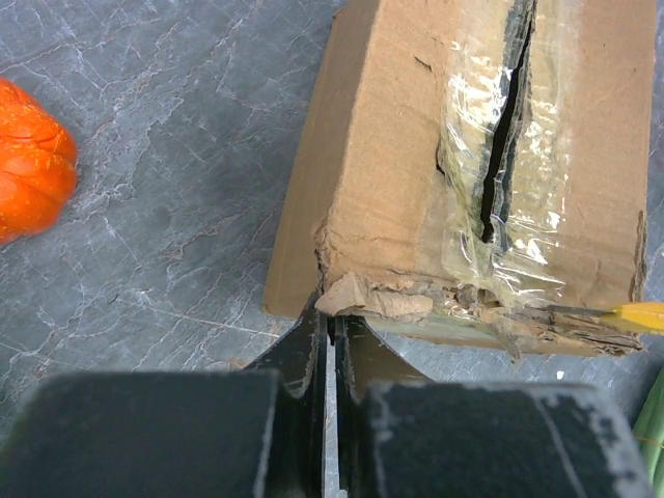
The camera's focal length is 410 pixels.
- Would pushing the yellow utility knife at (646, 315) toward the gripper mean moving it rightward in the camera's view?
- no
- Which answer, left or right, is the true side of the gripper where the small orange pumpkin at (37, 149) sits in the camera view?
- left
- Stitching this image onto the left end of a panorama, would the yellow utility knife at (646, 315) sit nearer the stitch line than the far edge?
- yes
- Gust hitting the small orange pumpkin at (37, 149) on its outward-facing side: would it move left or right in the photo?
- right
